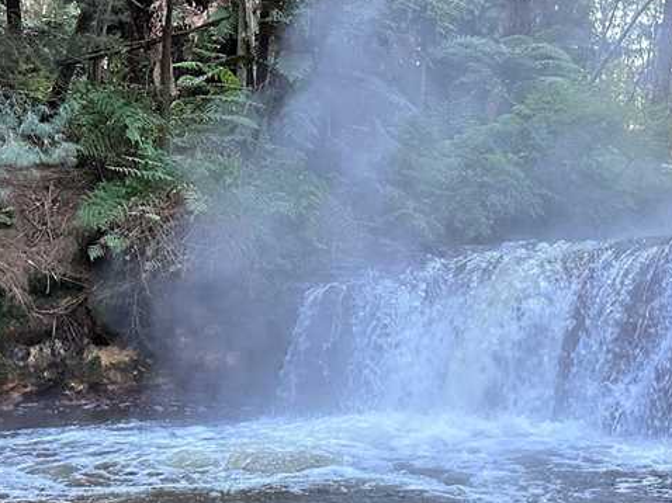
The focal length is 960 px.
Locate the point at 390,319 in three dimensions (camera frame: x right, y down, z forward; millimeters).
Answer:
(647, 818, 11520)

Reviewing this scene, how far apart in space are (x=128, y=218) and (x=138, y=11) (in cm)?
482

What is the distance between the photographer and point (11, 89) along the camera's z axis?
37.5 feet

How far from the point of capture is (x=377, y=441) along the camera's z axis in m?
9.29

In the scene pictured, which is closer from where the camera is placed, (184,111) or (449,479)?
(449,479)

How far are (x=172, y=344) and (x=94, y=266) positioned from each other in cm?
133

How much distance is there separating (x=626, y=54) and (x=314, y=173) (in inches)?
572

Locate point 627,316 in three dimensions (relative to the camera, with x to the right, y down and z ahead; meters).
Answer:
(3.05, 0.69, 10.07)

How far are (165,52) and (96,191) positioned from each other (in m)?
3.18

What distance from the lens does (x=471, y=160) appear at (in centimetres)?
1384

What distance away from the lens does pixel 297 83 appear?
13.8 meters

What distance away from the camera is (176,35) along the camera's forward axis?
14.8 metres

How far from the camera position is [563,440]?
30.2 feet

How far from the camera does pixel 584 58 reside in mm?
19677

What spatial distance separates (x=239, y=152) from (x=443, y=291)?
337cm

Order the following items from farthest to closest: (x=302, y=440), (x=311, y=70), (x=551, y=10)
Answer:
1. (x=551, y=10)
2. (x=311, y=70)
3. (x=302, y=440)

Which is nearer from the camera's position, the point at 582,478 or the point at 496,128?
the point at 582,478

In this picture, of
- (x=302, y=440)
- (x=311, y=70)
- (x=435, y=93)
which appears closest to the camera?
(x=302, y=440)

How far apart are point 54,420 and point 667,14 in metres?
16.8

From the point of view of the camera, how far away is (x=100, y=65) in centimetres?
1454

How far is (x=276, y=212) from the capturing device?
1174 cm

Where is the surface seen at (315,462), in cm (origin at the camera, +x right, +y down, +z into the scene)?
(-18, 183, 826)

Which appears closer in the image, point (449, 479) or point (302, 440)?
point (449, 479)
